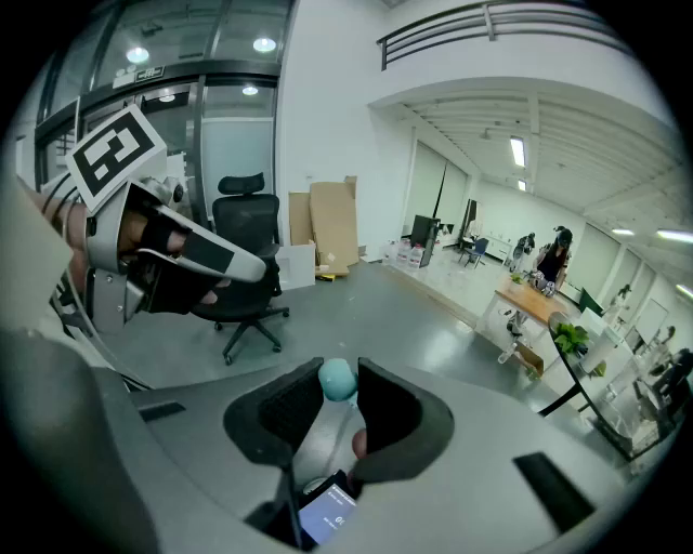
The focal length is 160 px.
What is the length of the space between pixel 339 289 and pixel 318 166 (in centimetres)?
150.3

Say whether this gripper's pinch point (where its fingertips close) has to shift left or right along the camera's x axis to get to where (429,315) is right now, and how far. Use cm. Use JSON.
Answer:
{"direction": "right", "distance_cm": 88.4}

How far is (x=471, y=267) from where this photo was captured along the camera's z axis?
3599mm

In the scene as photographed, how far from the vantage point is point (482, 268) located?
3656mm

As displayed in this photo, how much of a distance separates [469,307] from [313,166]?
2931 millimetres

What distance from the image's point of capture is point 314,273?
1807mm

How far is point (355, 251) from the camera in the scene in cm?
234.4

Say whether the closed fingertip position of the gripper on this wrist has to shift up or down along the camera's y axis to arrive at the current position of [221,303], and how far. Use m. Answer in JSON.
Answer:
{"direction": "down", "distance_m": 0.100}

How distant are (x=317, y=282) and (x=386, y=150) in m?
2.198

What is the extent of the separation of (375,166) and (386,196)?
0.530 m

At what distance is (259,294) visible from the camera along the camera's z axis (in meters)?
0.920

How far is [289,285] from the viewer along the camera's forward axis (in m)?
1.731

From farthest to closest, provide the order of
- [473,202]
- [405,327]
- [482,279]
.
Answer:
[473,202]
[482,279]
[405,327]

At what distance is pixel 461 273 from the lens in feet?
10.633

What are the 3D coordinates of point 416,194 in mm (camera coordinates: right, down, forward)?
(1490, -1770, 3116)

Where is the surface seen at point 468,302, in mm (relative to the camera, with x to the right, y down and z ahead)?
(1965, 410, 2268)

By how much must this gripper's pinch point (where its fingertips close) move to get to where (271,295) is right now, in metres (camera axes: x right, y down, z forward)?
(-0.466, 0.066, 0.867)

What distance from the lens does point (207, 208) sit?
1.516 metres

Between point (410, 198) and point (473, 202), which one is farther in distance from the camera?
point (473, 202)

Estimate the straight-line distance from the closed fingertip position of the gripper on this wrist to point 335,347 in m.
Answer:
1.169

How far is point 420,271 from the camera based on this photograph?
3.056m

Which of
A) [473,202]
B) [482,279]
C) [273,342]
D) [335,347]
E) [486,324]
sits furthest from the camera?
[473,202]

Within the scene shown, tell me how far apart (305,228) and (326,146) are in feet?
3.446

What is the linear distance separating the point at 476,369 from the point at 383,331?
85.8cm

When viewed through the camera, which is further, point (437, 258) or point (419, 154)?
point (437, 258)

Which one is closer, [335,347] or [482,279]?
[335,347]

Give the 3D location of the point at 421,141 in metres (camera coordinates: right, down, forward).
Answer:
(1.520, -2.748, 2.566)
